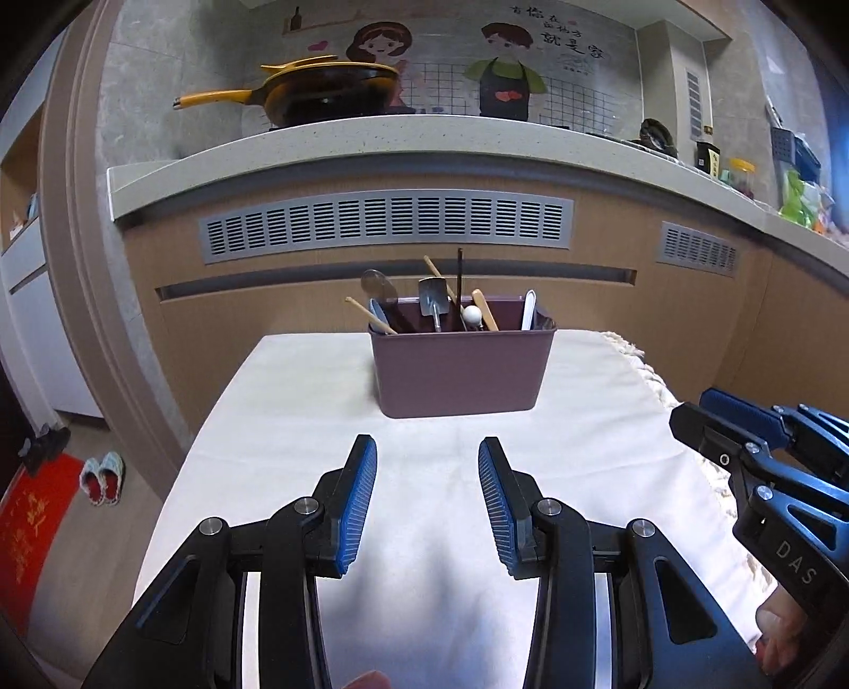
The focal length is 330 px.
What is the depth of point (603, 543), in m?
0.064
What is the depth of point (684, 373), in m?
0.601
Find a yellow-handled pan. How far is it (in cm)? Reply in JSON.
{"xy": [313, 89], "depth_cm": 43.0}
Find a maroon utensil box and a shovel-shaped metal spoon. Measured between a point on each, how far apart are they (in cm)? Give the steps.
Maroon utensil box: at (429, 374), depth ~ 32.0 cm
Shovel-shaped metal spoon: at (431, 288), depth ~ 34.8 cm
Difference in the image plane ~ 9.2 cm
Depth difference = 34.8 - 32.0 = 2.8 cm
Straight-line distance = sqrt(difference in the image plane**2 + depth difference**2) = sqrt(9.2**2 + 2.8**2) = 9.6 cm
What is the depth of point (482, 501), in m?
0.258
